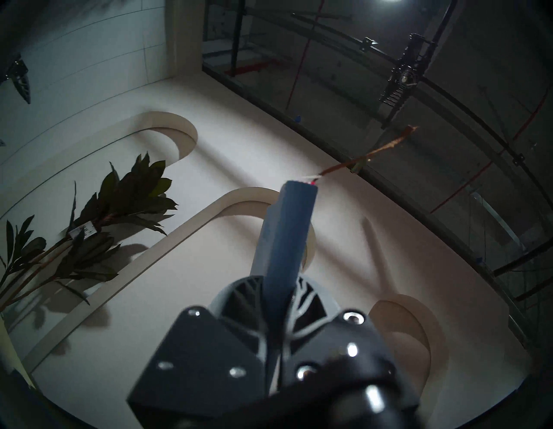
- Tell me which of the surface at column 413, row 247 and the surface at column 191, row 221 sits nearer to the lens.
- The surface at column 191, row 221.
- Could you tell me how far apart the surface at column 411, row 25 and the surface at column 383, row 237 really are?
- Approx. 1.67 m.
- The surface at column 411, row 25 further away than the surface at column 458, row 271?
- No.
- Tell me the distance between the surface at column 191, row 221 and the surface at column 322, row 201.
- Approx. 1.03 m.
- Tell me if the surface at column 383, row 237 is nearer to the camera than 0.84 m.
- No.
- Report the point-to-point distance between the surface at column 413, row 247 and the surface at column 458, row 271.
- Approx. 0.56 m.
- For this image, determine the depth of the surface at column 221, row 187.
- Approx. 1.57 m.
- Camera distance of the surface at column 322, row 201?
- Approx. 1.74 m.
